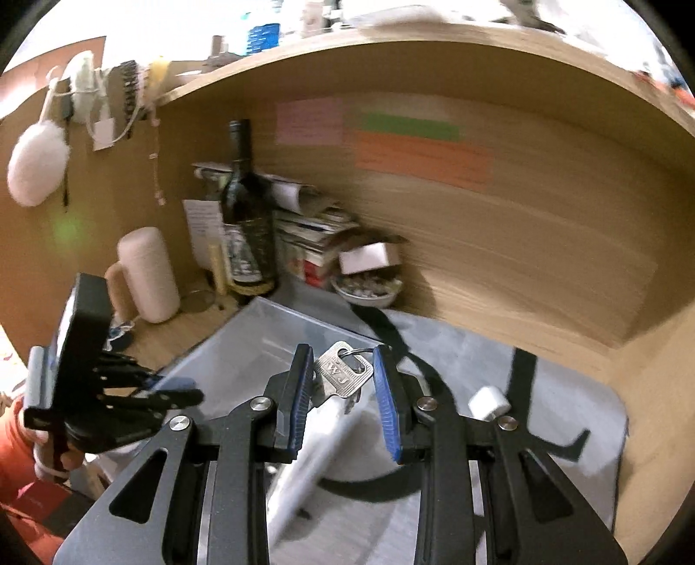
- closest between pixel [524, 247] and pixel [328, 479]: Pixel [328, 479]
- larger camera distance pixel [181, 366] or pixel [361, 427]: Pixel [361, 427]
- pixel [525, 259] vs pixel [168, 204] closest: Pixel [525, 259]
- depth at pixel [517, 191]: 28.8 centimeters
